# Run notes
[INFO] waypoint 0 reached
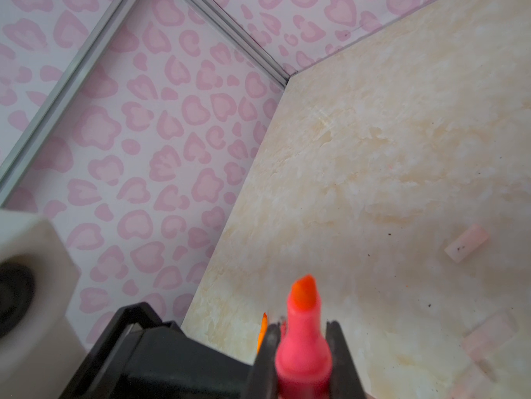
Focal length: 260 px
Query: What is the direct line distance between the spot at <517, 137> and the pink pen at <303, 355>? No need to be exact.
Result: The vector from the spot at <517, 137> to the pink pen at <303, 355> has a length of 29 cm.
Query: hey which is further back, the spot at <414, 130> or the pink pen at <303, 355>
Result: Checking the spot at <414, 130> against the pink pen at <303, 355>, the farther from the camera turns out to be the spot at <414, 130>.
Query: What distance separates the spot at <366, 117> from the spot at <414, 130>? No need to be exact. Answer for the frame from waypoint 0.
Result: As the crow flies, the spot at <366, 117> to the spot at <414, 130> is 10 cm.
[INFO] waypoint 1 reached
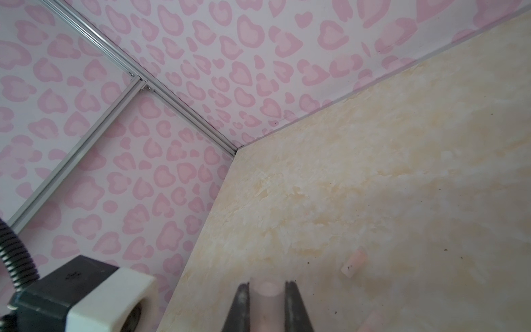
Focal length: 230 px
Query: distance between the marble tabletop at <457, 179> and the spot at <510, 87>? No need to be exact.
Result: In the real scene, the marble tabletop at <457, 179> and the spot at <510, 87> are separated by 14 cm, point to point.
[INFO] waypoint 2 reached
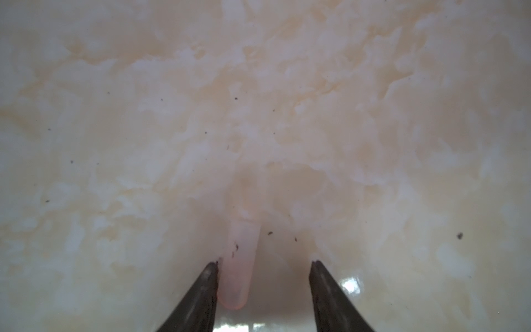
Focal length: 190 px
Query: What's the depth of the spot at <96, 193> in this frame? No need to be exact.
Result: The camera depth at the spot at <96, 193> is 10 cm.
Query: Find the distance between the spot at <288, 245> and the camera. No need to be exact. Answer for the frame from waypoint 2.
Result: From the look of it, the spot at <288, 245> is 10 cm from the camera.
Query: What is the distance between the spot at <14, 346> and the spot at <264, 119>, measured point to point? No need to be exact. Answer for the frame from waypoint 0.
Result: The segment joining the spot at <14, 346> and the spot at <264, 119> has a length of 77 cm.
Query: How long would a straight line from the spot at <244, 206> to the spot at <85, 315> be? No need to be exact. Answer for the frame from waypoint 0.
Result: The vector from the spot at <244, 206> to the spot at <85, 315> has a length of 40 cm.
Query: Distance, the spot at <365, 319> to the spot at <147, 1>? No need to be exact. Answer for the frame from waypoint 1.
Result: The real-world distance between the spot at <365, 319> and the spot at <147, 1> is approximately 76 cm.
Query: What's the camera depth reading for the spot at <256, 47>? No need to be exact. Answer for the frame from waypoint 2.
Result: From the lens, the spot at <256, 47> is about 11 cm away.
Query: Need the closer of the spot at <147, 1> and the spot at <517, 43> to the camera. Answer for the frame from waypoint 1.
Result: Between the spot at <147, 1> and the spot at <517, 43>, the one that comes first in depth is the spot at <517, 43>.
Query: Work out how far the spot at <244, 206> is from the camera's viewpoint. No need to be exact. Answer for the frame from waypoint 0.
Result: Looking through the camera, the spot at <244, 206> is about 63 cm away.
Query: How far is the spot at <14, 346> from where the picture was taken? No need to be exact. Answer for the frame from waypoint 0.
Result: Looking through the camera, the spot at <14, 346> is about 7 cm away.
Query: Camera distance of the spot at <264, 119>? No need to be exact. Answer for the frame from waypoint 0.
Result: The distance from the camera to the spot at <264, 119> is 80 cm.
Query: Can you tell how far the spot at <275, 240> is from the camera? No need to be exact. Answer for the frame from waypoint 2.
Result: The distance from the camera to the spot at <275, 240> is 10 cm.
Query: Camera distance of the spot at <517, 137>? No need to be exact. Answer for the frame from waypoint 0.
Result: Measured from the camera, the spot at <517, 137> is 21 cm away.
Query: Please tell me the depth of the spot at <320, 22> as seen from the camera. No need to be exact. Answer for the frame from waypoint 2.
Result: The spot at <320, 22> has a depth from the camera of 11 cm.
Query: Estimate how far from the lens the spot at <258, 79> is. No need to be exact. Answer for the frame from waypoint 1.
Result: The estimated depth of the spot at <258, 79> from the camera is 64 cm.
